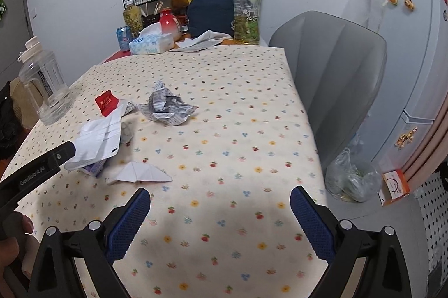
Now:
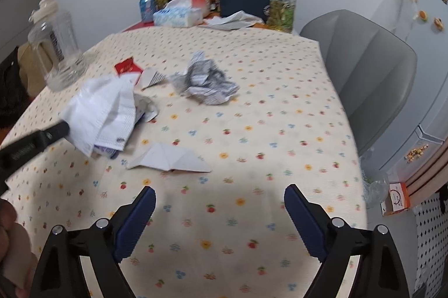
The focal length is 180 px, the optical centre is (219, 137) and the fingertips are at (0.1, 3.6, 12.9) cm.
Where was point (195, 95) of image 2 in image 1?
[159, 119]
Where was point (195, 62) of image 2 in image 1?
[153, 92]
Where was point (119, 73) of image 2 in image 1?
[100, 105]
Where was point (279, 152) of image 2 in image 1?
[231, 159]
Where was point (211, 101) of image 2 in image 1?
[172, 123]
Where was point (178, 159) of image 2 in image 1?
[143, 173]
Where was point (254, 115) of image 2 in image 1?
[210, 130]
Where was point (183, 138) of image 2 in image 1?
[150, 156]
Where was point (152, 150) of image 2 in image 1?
[126, 168]
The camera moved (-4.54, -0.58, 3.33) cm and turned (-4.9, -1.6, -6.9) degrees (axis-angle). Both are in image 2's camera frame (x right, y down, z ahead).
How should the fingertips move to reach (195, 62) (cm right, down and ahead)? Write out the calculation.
Match in image 1: (153, 92)
Lens distortion: too large to triangulate
Estimated depth ≈ 18.8 cm
Right of the camera ≈ -2.7 cm
Down from the camera ≈ -8.4 cm
From the fingertips = (right, down, depth) − fingertips = (-2.7, -8.4, 18.8) − (0.1, 3.6, 12.9) = (-2.8, -12.0, 5.9) cm
Would closing now pinch that exact spot? no
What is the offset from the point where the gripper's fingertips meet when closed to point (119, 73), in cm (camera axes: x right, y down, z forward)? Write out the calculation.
Match in image 1: (100, 105)
Lens distortion: too large to triangulate
Estimated depth ≈ 24.9 cm
Right of the camera ≈ -16.4 cm
Down from the camera ≈ -10.4 cm
From the fingertips = (right, down, depth) − fingertips = (-16.4, -10.4, 24.9) − (0.1, 3.6, 12.9) = (-16.5, -14.0, 12.0) cm
Would closing now pinch that exact spot? no
